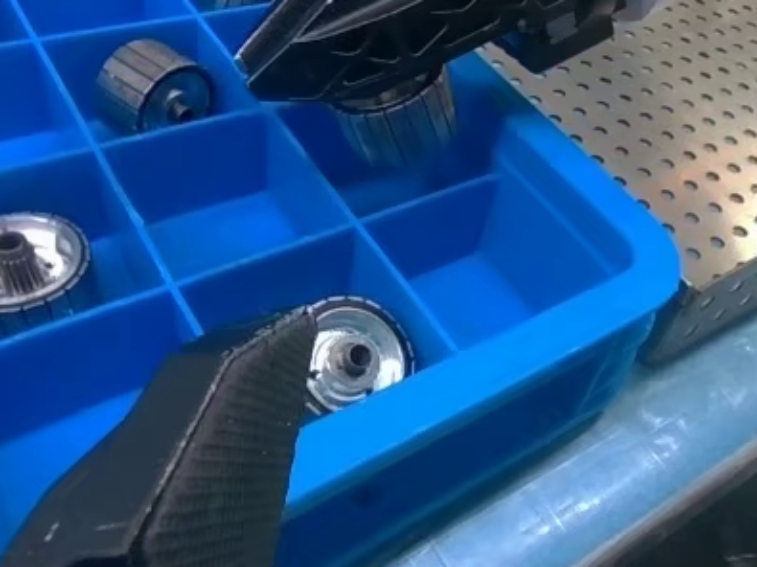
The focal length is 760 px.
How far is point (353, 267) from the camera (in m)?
0.224
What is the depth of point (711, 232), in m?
0.322
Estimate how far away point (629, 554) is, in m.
0.220
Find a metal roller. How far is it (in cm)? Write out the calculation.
Position in the image: (154, 87)
Opposite edges: (101, 95), (203, 71)
Span in pixels = √((203 - 101)² + (95 - 71)²) = 105 px
Actual span ≈ 3.4 cm
Distance = focal length · actual span / span in pixels = 760 · 3.4 / 105 = 24.6 cm
